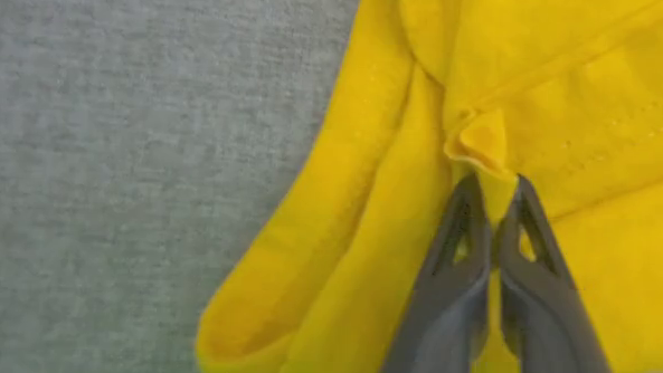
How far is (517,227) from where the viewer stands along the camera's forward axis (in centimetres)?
9.0

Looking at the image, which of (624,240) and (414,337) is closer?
(414,337)

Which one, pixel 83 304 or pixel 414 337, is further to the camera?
pixel 83 304

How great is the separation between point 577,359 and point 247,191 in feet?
0.21

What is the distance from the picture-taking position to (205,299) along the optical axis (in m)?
0.10

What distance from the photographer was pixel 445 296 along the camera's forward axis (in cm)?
7.8

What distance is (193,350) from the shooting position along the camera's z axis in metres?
0.10

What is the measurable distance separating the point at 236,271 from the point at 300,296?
0.01m

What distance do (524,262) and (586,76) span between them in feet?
0.13

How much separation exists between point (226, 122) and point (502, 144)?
0.166 feet

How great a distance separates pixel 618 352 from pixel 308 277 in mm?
61

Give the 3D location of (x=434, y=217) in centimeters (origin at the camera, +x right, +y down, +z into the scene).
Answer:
(1.9, 0.6, 9.9)

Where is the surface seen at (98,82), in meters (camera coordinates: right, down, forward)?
(-0.039, -0.018, 0.106)

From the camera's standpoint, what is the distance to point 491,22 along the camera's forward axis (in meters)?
0.10

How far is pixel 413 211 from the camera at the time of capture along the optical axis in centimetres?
9.9

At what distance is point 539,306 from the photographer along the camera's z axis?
73 mm

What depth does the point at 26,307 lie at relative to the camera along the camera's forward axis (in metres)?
0.10

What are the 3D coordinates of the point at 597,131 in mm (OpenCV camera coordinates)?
(49, -10, 95)

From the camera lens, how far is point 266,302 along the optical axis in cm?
10.1

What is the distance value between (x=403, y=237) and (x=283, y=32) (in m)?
0.05

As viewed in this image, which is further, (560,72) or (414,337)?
(560,72)
